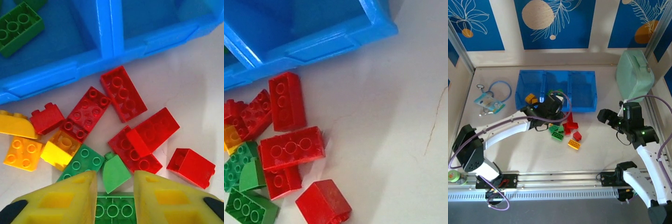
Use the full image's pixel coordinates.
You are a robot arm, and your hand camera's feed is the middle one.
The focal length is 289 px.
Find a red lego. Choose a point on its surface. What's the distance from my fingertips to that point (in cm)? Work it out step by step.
Where the fingertips would meet: pixel (348, 195), depth ≈ 9.4 cm
Red lego: pixel (324, 205), depth ≈ 27.1 cm
Forward = object depth − fingertip depth = 27.1 − 9.4 = 17.7 cm
Right of the fingertips ≈ -2.0 cm
Down from the fingertips ≈ 7.3 cm
Distance = √(forward² + right² + down²) = √(17.7² + (-2.0)² + 7.3²) = 19.3 cm
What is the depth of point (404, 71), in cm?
28.5
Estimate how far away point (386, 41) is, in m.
0.30
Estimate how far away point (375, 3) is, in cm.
23.2
